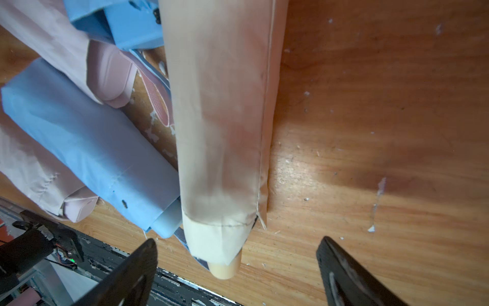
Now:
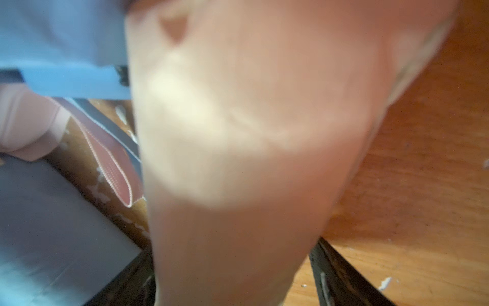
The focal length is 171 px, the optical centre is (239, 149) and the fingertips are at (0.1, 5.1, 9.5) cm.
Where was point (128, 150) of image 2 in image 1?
[166, 87]
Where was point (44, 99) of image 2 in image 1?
[123, 58]
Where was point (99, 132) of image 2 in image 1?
[149, 74]
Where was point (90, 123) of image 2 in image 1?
[145, 69]
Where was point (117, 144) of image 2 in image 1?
[159, 81]
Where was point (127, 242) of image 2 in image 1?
[171, 169]
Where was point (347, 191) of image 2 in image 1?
[321, 89]
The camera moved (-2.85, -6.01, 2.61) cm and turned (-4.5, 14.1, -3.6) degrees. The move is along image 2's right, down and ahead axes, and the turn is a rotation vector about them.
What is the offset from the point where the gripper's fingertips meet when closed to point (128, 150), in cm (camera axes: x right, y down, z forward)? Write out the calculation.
Same point in image 1: (166, 87)
Lens distortion: small
Corrected for the turn = (166, 87) rotated by (4.5, -14.1, 3.6) degrees = (111, 53)
Parallax in y = 53 − 150 = -97 px
Pixels from centre = 53 − 149 = -96 px
Depth = (focal length × move down − pixels from centre × move ahead) ÷ parallax = (171 × (-6.01) − (-96) × 2.61) ÷ (-97) = (-1027.71 − (-250.56)) ÷ (-97) = -777.15 ÷ (-97) = 8.0 cm
Right of the camera = (x − centre x) × depth ÷ focal length = (128 − 239) × 8.0 ÷ 171 = -5.2 cm
Down from the camera = (y − centre y) × depth ÷ focal length = (150 − 149) × 8.0 ÷ 171 = 0.0 cm
Offset = (right, down, depth) − fingertips = (-5.2, 0.0, 8.0) − (0.1, 5.1, 9.5) = (-5.3, -5.1, -1.5) cm
Would the fingertips close on that exact spot? no
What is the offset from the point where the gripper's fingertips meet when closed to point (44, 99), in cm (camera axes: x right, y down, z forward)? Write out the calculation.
Same point in image 1: (123, 58)
Lens distortion: small, but non-square pixels can throw off triangulation
Estimated depth ≈ 7.9 cm
Right of the camera ≈ -9.0 cm
Down from the camera ≈ -2.1 cm
Offset = (right, down, depth) − fingertips = (-9.0, -2.1, 7.9) − (0.1, 5.1, 9.5) = (-9.1, -7.2, -1.6) cm
Would the fingertips close on that exact spot? no
